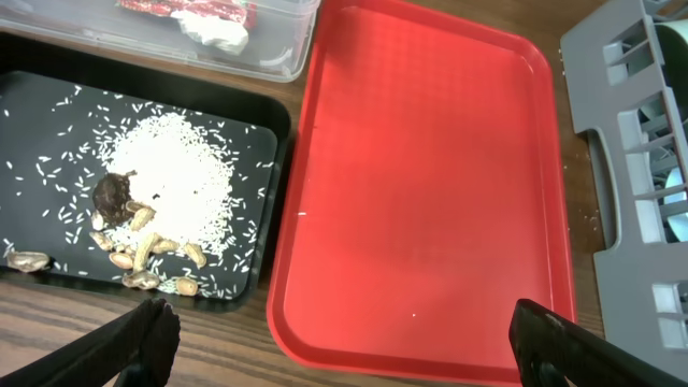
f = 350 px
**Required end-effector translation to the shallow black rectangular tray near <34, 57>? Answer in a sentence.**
It's 26.7cm left, 4.7cm up and 24.8cm forward.

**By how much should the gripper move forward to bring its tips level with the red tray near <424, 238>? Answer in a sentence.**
I'd say 22.2cm.

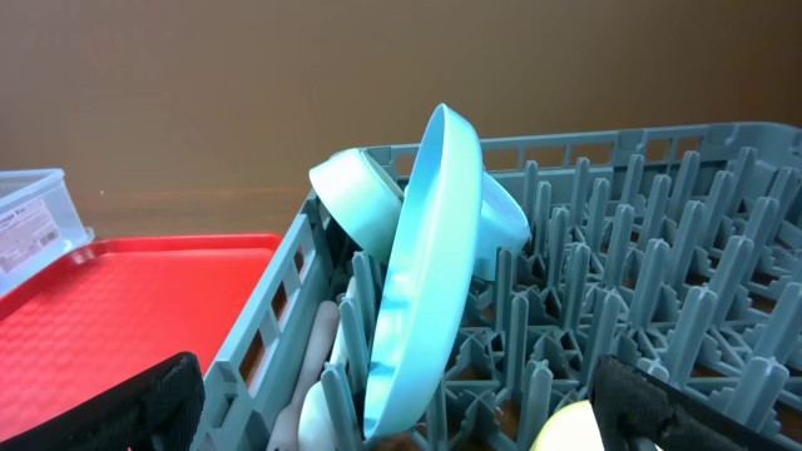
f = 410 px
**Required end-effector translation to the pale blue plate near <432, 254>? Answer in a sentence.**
It's 1.2cm right, 0.4cm up and 5.0cm forward.

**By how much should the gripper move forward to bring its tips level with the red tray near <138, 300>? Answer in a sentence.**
I'd say 27.8cm.

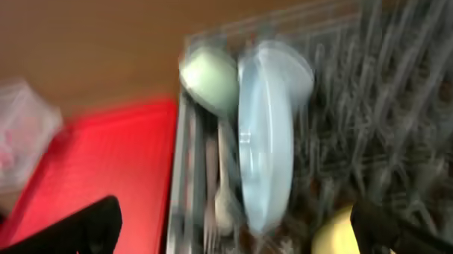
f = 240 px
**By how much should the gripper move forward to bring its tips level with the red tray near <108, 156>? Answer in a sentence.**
I'd say 30.6cm.

